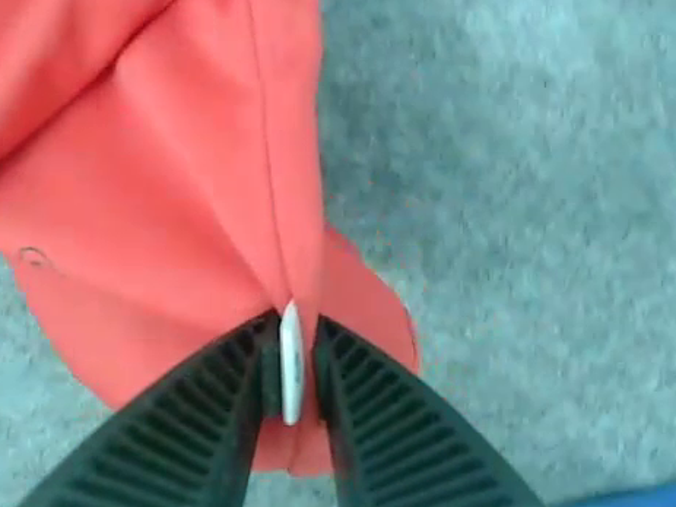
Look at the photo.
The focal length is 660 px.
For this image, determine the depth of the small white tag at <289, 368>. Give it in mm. 127 millimetres
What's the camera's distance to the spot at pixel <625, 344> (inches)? 11 inches
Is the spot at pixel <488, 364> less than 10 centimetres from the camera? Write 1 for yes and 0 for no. 0
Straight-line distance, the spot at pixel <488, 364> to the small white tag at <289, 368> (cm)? 17 centimetres
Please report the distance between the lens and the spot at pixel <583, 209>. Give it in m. 0.26 metres
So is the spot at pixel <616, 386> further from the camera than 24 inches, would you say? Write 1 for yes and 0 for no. 0
